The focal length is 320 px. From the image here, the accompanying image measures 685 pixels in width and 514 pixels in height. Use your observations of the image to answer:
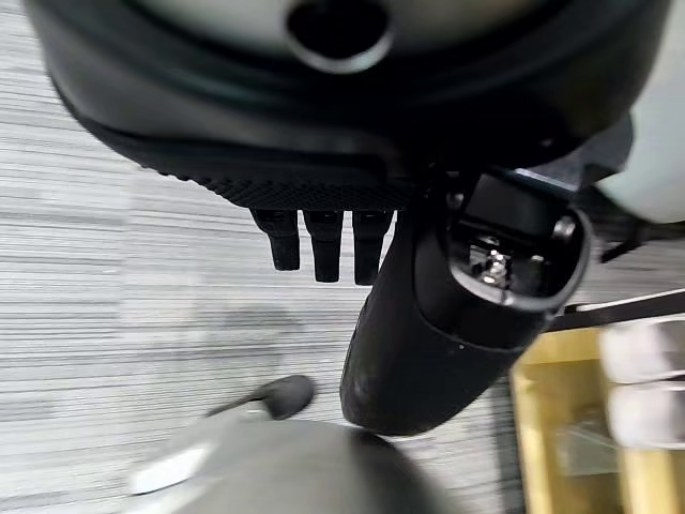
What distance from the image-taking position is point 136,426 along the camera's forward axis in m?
0.478

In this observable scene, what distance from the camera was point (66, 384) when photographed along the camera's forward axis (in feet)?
1.520

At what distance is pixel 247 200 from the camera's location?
0.274 feet

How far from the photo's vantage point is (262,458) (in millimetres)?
153

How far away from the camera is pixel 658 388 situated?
411mm

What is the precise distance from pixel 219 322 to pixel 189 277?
8.9 centimetres

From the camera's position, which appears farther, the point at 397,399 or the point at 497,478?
the point at 497,478

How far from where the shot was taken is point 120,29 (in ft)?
0.128

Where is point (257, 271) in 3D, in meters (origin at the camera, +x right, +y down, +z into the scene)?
(-0.177, 0.001, 0.568)

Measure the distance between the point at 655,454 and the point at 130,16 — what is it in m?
0.617

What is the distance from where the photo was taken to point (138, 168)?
0.542 metres

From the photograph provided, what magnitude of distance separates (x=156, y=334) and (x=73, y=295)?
131 mm

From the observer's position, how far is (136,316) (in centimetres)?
50.4

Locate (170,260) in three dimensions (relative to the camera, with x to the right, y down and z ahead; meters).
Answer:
(-0.306, -0.017, 0.531)

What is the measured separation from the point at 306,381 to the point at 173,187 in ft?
1.299

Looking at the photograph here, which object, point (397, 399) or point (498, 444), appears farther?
point (498, 444)

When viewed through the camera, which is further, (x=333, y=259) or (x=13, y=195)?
(x=13, y=195)

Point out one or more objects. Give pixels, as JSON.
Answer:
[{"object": "floor", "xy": [128, 268]}]
